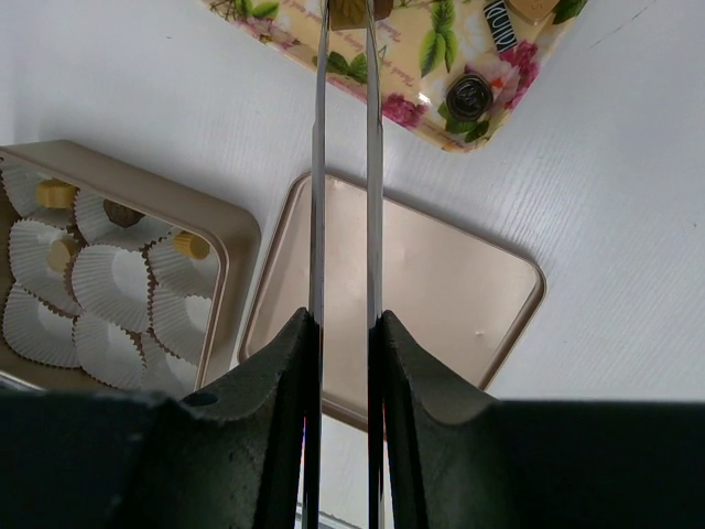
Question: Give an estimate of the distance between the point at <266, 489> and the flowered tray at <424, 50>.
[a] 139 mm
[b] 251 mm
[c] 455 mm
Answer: b

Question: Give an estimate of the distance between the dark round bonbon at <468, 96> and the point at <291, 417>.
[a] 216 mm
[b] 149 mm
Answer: a

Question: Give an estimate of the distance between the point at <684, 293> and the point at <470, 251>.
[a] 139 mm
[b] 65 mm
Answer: a

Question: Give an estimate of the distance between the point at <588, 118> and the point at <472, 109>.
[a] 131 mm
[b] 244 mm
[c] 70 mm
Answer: c

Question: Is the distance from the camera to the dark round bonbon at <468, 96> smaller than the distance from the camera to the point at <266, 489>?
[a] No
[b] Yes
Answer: a

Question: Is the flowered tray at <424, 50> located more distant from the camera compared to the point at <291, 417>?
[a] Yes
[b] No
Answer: a

